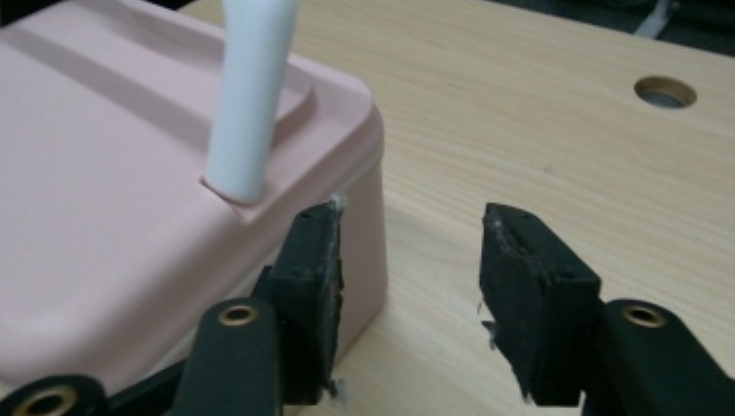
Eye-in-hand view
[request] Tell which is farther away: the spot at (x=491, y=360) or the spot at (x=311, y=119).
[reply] The spot at (x=491, y=360)
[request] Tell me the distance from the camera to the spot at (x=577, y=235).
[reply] About 12.0 in
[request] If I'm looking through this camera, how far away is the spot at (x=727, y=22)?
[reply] About 63.1 in
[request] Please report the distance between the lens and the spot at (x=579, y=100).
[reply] About 15.7 in
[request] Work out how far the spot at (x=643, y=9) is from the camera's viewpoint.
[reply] About 66.9 in
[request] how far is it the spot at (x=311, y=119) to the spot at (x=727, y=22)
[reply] About 79.6 in
